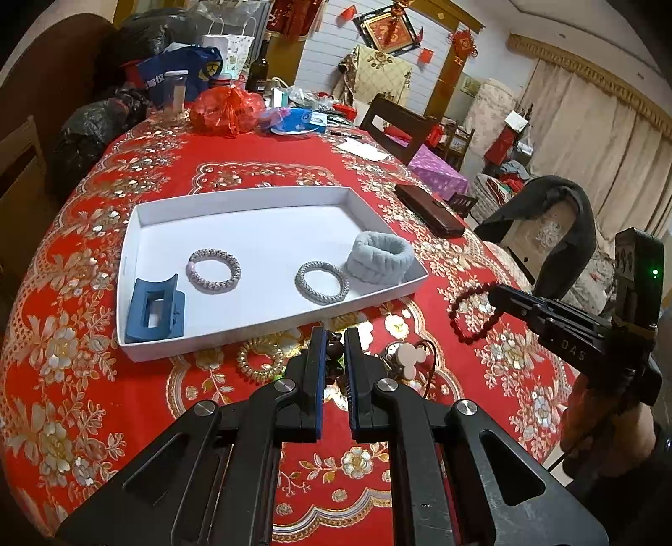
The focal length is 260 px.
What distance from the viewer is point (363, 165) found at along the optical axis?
2.026ft

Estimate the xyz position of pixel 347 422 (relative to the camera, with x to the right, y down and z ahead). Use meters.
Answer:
(0.013, 0.125, 0.195)

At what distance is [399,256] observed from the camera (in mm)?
290

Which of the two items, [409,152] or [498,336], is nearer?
[498,336]

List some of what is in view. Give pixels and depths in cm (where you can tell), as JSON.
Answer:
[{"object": "blue hair clip", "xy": [155, 308], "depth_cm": 21.1}, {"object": "gold coil bracelet", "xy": [258, 360]}, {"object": "white mouse-shaped charm", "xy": [407, 352], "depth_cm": 23.2}, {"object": "grey scrunchie", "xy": [379, 257], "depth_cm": 28.9}, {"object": "white tray", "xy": [266, 248], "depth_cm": 30.9}, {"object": "dark brown bead bracelet", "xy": [334, 350]}]

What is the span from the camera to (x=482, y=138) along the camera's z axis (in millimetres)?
2773

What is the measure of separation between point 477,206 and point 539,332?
289.0cm

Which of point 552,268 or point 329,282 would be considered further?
point 552,268

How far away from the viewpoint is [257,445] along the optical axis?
0.052m

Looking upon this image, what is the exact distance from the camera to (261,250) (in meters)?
0.306

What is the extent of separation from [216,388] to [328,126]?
901 millimetres

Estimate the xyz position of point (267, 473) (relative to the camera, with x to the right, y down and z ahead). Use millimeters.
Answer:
(-15, 46, 46)

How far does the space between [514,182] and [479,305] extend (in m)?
2.901

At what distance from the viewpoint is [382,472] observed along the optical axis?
16.8cm

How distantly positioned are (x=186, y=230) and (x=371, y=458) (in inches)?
12.95

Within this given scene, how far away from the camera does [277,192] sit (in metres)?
0.362

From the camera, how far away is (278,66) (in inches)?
75.92

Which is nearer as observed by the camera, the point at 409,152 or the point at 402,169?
the point at 402,169
